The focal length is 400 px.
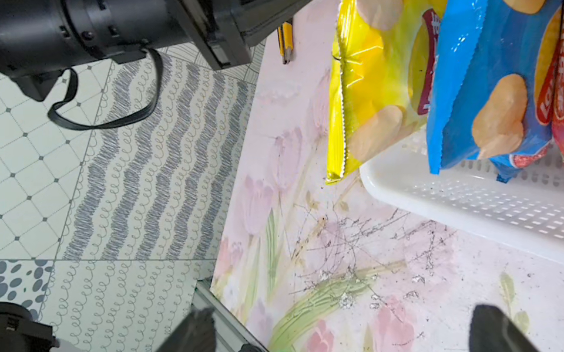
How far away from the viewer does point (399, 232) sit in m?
0.48

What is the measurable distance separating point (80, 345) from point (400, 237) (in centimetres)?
59.5

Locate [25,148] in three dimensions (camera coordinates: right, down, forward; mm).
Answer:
(-384, -46, 667)

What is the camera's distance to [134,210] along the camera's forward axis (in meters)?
0.78

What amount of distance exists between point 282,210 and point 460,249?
12.84 inches

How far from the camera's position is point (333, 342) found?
0.55m

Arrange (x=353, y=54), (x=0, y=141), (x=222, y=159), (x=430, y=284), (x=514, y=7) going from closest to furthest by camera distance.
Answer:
(x=514, y=7)
(x=353, y=54)
(x=430, y=284)
(x=0, y=141)
(x=222, y=159)

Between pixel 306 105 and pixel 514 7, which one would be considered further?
pixel 306 105

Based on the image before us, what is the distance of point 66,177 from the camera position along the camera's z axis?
27.83 inches

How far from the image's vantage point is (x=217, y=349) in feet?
2.56

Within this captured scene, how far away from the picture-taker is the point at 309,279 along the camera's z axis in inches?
23.85

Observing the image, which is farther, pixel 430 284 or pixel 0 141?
pixel 0 141

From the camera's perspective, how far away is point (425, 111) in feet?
0.85

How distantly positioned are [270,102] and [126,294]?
0.41m

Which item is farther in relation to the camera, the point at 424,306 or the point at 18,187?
the point at 18,187

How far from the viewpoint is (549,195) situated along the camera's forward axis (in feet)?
1.11

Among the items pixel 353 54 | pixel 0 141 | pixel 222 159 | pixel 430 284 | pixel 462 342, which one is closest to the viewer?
pixel 353 54

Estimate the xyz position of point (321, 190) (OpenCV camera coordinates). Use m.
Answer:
(0.064, 0.017, 0.605)

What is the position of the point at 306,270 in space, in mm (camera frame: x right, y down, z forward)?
(42, 125, 611)

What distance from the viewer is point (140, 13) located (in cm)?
21.1

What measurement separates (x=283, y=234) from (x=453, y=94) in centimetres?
49.2

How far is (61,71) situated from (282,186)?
461mm

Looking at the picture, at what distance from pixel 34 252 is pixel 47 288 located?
61 mm
